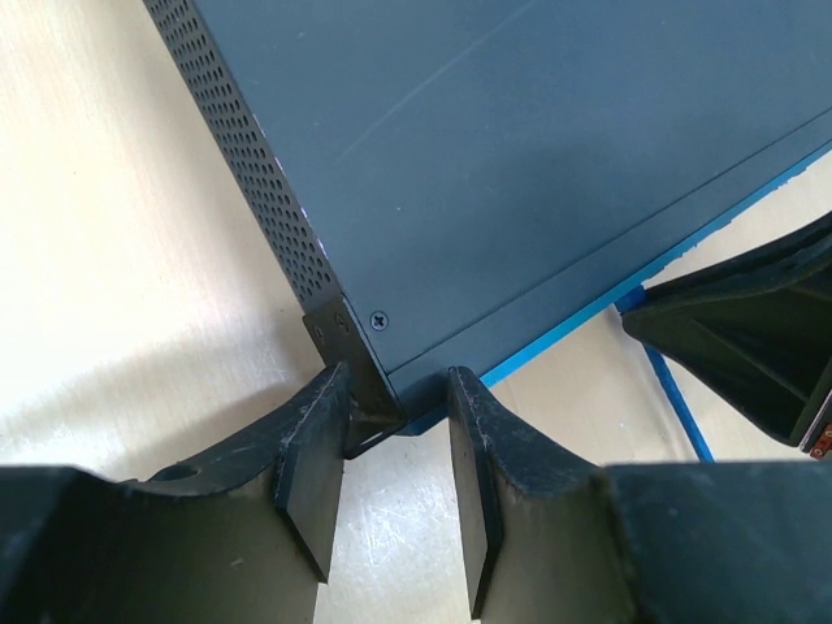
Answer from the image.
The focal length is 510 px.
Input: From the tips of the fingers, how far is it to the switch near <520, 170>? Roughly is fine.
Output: 8 centimeters
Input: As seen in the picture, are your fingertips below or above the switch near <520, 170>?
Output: below
